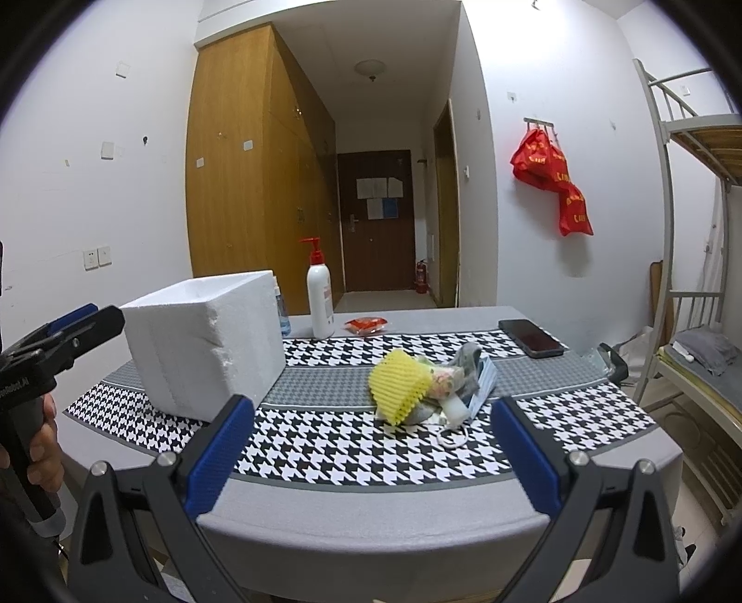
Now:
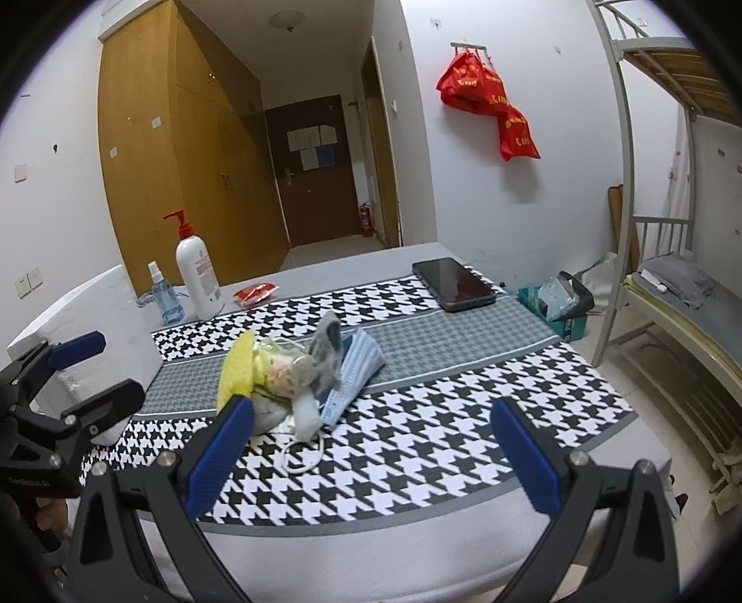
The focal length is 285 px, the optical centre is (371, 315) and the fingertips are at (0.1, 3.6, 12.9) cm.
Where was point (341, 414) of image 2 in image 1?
[476, 412]
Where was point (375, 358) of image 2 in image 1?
[494, 380]
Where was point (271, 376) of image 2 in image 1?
[431, 382]
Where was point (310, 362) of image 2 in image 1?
[463, 373]
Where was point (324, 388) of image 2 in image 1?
[468, 393]
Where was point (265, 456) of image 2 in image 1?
[421, 438]
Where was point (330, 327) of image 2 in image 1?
[476, 352]
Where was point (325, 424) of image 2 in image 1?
[467, 418]
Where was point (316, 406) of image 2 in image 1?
[464, 404]
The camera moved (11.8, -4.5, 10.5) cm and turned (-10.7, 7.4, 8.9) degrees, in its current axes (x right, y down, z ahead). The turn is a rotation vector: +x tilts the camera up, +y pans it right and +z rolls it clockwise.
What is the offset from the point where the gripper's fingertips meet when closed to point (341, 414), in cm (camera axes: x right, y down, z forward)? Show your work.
Same point in image 1: (476, 412)
Lens distortion: too large to triangulate
Depth ≈ 22.3 cm
Right of the camera ≈ -2.5 cm
Down from the camera ≈ 8.1 cm
Offset = (right, down, depth) - fingertips = (-2.5, 8.1, 22.3) - (0.1, 3.6, 12.9) = (-2.6, 4.5, 9.4) cm
Would the fingertips close on that exact spot? no
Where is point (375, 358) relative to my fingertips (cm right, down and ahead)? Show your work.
Same point in image 1: (494, 380)
Lens distortion: too large to triangulate
Depth ≈ 26.4 cm
Right of the camera = (x - centre x) · depth / focal length = (375 - 371) · 26.4 / 285 = 0.4 cm
Down from the camera = (y - centre y) · depth / focal length = (358 - 315) · 26.4 / 285 = 4.0 cm
Offset = (right, down, depth) - fingertips = (0.4, 4.0, 26.4) - (0.1, 3.6, 12.9) = (0.3, 0.4, 13.5) cm
Would the fingertips close on that exact spot? no
